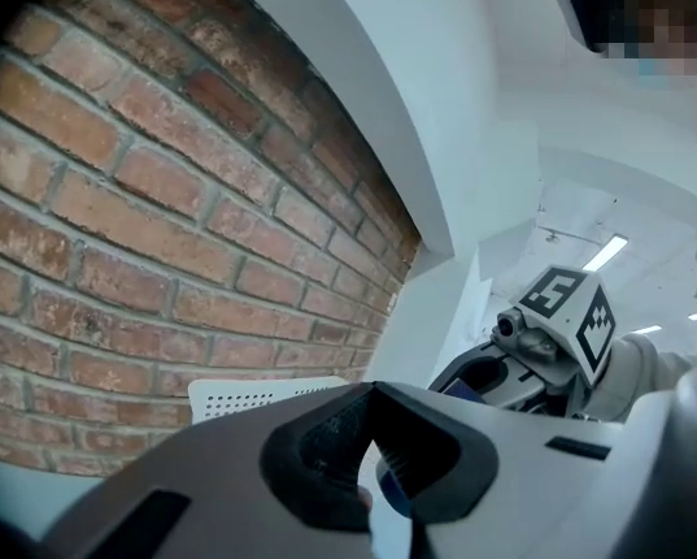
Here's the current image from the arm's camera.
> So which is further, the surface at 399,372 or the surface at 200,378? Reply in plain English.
Comparing how far the surface at 399,372 and the surface at 200,378 are from the camera, the farther is the surface at 399,372.
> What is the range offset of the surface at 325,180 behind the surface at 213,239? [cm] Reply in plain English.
Measured from the camera, the surface at 325,180 sits behind the surface at 213,239 by 9.5 cm.
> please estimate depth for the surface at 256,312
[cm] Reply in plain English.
The surface at 256,312 has a depth from the camera of 28.7 cm.
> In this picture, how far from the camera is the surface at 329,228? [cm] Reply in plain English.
The camera sees the surface at 329,228 at a depth of 35.2 cm.
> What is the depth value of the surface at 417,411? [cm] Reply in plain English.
The z-distance from the camera to the surface at 417,411 is 6.3 cm.
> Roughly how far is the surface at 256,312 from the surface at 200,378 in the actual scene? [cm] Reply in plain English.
distance from the surface at 256,312 to the surface at 200,378 is roughly 13.0 cm
